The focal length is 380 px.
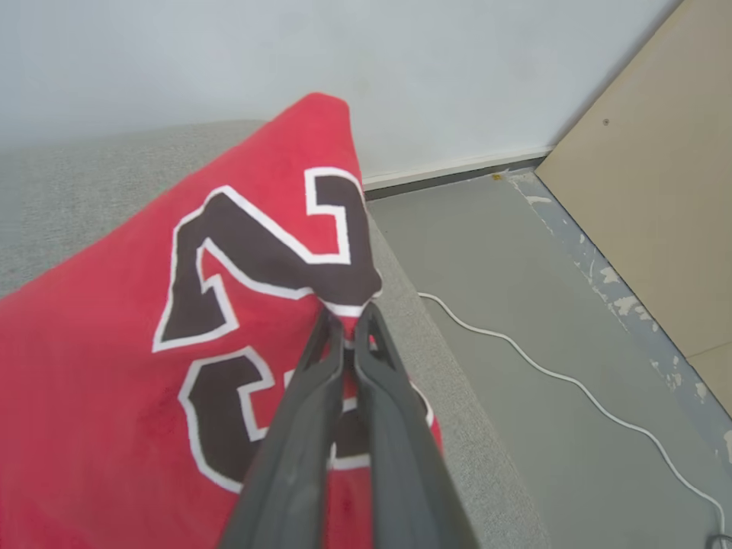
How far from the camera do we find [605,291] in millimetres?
895

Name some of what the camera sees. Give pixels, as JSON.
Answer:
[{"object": "folded red garment", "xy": [65, 381]}]

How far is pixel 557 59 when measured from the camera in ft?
2.333

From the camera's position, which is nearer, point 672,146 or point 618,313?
point 672,146

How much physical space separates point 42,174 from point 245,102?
0.270m

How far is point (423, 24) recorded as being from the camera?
1.718 ft

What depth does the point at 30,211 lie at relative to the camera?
0.258 meters

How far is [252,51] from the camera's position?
1.466 ft

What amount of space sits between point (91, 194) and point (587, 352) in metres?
0.873

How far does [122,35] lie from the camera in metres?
0.373

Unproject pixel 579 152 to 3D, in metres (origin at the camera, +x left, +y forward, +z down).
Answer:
(-0.534, 0.956, -0.307)

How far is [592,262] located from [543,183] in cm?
27.4

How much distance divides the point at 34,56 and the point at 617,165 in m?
1.050

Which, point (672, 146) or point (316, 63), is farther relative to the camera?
point (672, 146)

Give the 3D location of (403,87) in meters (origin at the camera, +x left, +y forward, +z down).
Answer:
(-0.057, 0.596, -0.288)

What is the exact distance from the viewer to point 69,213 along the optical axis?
266mm

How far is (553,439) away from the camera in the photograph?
65.1 centimetres

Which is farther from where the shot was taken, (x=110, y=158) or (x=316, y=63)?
(x=316, y=63)
